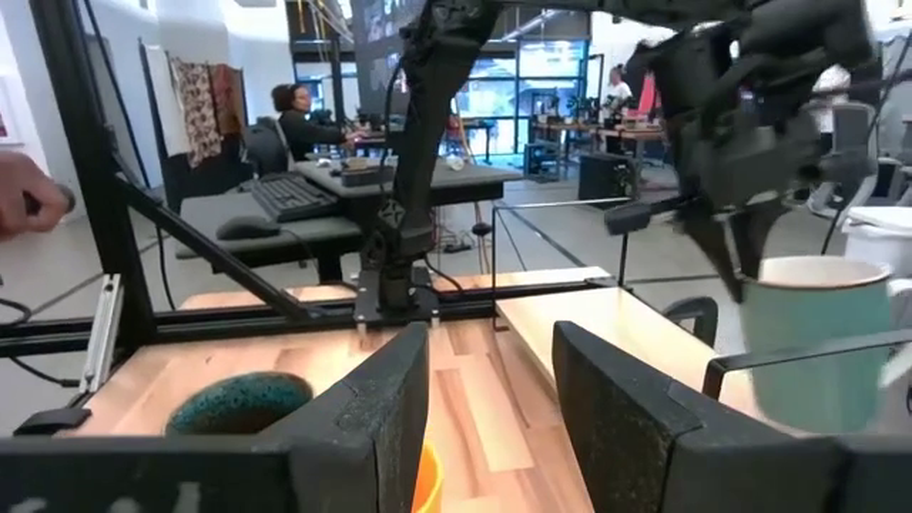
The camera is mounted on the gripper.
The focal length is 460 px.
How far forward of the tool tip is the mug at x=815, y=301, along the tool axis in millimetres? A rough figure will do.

193 mm

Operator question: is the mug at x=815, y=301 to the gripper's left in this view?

nope

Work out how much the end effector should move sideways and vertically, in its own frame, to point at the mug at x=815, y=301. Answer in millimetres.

right by 243 mm and down by 83 mm

